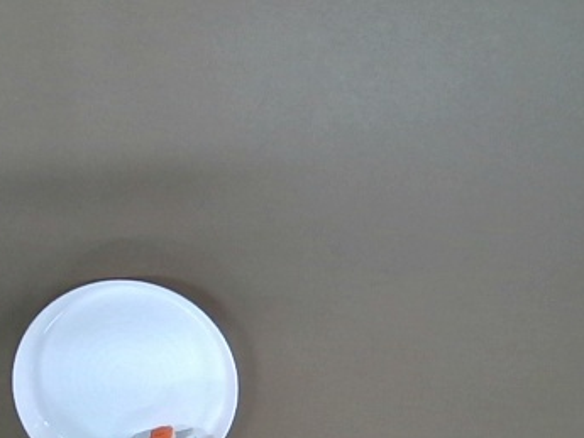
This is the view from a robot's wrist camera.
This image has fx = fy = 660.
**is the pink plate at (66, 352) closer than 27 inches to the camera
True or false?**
True

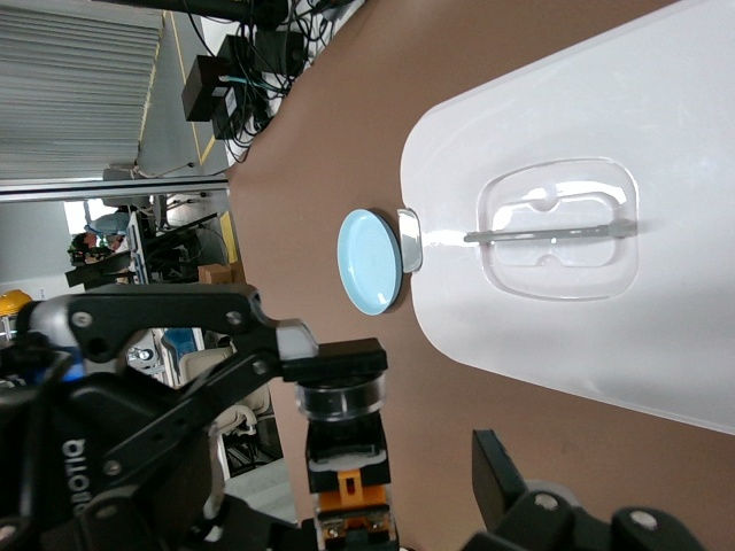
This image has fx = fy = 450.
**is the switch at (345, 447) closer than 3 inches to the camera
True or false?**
False

